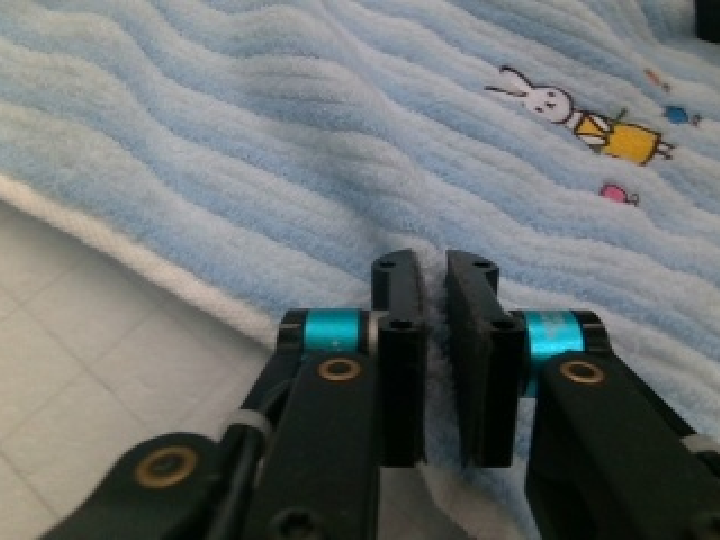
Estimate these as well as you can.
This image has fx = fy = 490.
<question>i need the depth for point (685, 145)</question>
<answer>14.2 cm.</answer>
<question>closer one? point (649, 122) / point (138, 115)</question>
<answer>Point (138, 115).</answer>
<question>Depth comparison between point (23, 340) and point (424, 124): which is farther?</question>
<answer>Point (424, 124).</answer>
<question>the depth at point (113, 433)?</question>
<answer>9.9 cm.</answer>
